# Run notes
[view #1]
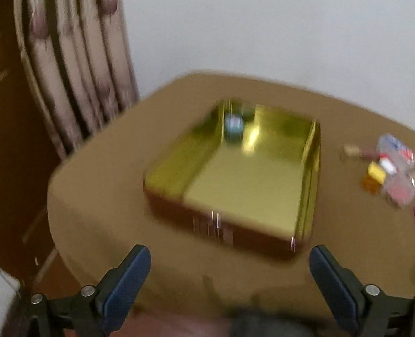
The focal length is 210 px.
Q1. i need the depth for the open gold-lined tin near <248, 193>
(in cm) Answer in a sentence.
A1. The depth of the open gold-lined tin near <248, 193> is 24.2cm.

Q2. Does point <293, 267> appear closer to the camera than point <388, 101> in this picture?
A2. yes

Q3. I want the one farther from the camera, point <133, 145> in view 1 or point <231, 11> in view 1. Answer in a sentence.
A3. Out of point <133, 145> in view 1 and point <231, 11> in view 1, the one further from the camera is point <231, 11> in view 1.

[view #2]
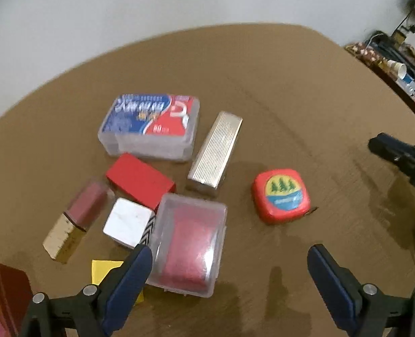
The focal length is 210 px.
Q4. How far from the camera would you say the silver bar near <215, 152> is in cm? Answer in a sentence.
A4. From where the picture was taken, the silver bar near <215, 152> is about 16.9cm away.

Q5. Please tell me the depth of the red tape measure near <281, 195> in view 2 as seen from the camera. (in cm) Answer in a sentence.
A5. From the lens, the red tape measure near <281, 195> in view 2 is about 15.0cm away.

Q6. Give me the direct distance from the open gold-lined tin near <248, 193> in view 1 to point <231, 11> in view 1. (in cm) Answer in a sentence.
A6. From the open gold-lined tin near <248, 193> in view 1 to point <231, 11> in view 1 it is 52.0cm.

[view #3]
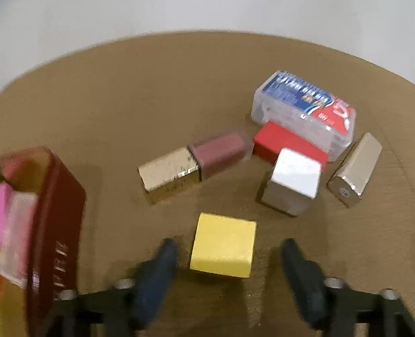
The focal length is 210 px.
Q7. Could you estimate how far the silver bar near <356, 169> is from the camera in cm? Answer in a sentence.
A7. Looking through the camera, the silver bar near <356, 169> is about 13.8cm away.

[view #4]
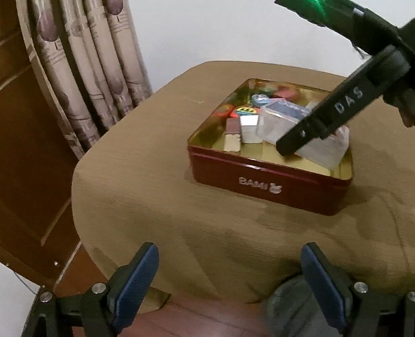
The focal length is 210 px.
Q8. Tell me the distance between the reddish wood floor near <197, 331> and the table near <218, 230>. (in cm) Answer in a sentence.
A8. Taking depth into account, the reddish wood floor near <197, 331> and the table near <218, 230> are 58.6cm apart.

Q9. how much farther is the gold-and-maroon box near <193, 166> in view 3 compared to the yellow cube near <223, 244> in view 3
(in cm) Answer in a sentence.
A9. The additional distance from the camera to the gold-and-maroon box near <193, 166> in view 3, beyond the yellow cube near <223, 244> in view 3, is 3.9cm.

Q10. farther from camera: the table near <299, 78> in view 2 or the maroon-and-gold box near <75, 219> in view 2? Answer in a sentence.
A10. Ranking the table near <299, 78> in view 2 and the maroon-and-gold box near <75, 219> in view 2 by depth, the farther comes out as the table.

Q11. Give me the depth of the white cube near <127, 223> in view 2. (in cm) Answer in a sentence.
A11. From where the picture was taken, the white cube near <127, 223> in view 2 is about 12.8cm away.

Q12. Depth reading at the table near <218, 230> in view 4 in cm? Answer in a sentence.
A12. From where the picture was taken, the table near <218, 230> in view 4 is about 20.2cm away.

